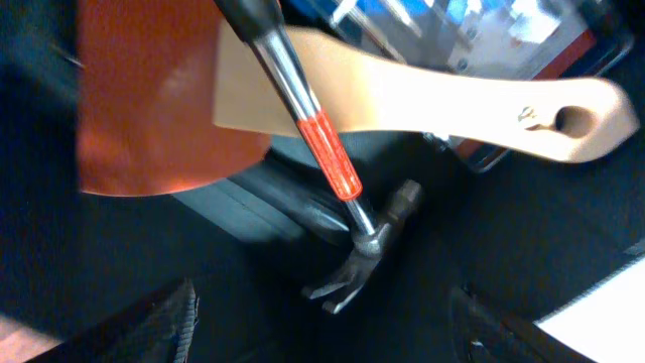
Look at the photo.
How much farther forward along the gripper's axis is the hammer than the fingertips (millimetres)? 15
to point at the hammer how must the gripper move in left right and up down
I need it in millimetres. 13 left / 67 up
